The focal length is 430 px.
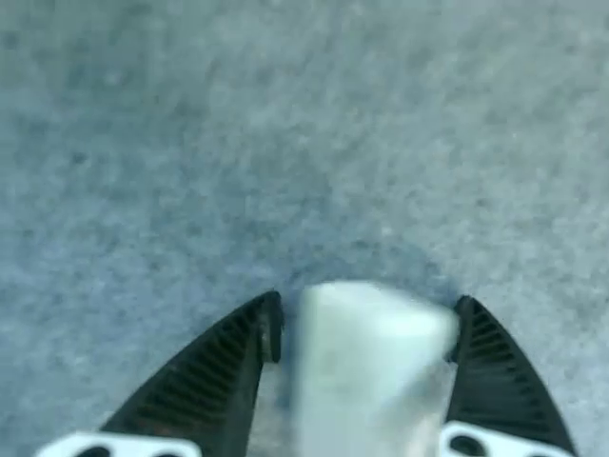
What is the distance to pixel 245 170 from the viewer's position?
120mm

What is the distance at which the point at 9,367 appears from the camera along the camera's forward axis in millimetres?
120

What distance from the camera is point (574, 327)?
0.122m

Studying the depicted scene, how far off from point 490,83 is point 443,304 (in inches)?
2.48

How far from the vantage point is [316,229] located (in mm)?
120

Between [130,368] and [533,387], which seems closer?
[533,387]

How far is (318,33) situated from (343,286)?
2.76 inches

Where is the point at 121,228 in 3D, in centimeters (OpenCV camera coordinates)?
(-5.4, 0.0, 11.9)

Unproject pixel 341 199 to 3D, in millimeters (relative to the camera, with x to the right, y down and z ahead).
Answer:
(7, -8, 120)

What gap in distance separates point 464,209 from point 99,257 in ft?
0.337

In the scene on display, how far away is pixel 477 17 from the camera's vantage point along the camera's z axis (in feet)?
0.391

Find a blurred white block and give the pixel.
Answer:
(376,371)

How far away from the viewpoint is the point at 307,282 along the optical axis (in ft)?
0.395

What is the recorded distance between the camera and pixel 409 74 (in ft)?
0.392

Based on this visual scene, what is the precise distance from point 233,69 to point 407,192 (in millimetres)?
59

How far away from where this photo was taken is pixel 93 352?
12.0 centimetres

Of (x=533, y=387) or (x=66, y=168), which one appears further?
(x=66, y=168)

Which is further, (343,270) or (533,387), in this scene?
(343,270)
